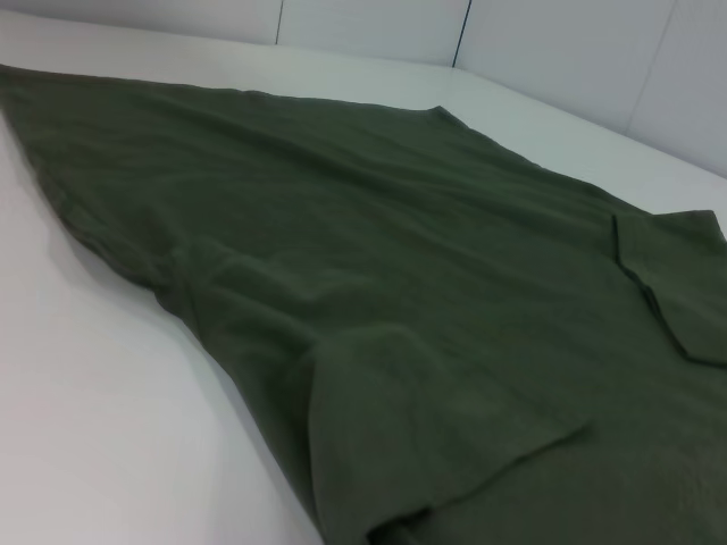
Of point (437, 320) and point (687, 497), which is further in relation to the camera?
point (437, 320)

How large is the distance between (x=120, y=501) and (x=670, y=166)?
90.2 cm

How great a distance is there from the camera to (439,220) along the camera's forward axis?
1.702 ft

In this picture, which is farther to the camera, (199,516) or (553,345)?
(553,345)

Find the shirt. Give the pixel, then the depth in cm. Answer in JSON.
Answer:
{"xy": [398, 251], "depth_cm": 44.9}

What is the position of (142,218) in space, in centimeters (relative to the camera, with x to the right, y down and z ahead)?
(-12.6, -3.5, 41.0)

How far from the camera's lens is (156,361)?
0.940 feet

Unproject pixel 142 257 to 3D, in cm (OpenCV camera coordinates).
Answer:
(-11.1, -1.0, 36.2)

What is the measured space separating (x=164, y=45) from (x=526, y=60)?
62.6 centimetres

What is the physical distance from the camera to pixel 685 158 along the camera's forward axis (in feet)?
3.293

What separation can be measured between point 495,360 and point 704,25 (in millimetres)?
840

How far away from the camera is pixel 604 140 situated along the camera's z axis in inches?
39.17

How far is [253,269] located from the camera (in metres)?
0.352

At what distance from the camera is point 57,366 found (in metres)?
0.271

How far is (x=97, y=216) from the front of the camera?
0.401 metres

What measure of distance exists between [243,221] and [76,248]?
0.109 metres

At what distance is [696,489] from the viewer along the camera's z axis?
11.26 inches

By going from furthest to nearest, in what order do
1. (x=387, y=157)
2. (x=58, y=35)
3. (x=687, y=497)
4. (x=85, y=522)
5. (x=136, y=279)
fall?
(x=58, y=35), (x=387, y=157), (x=136, y=279), (x=687, y=497), (x=85, y=522)
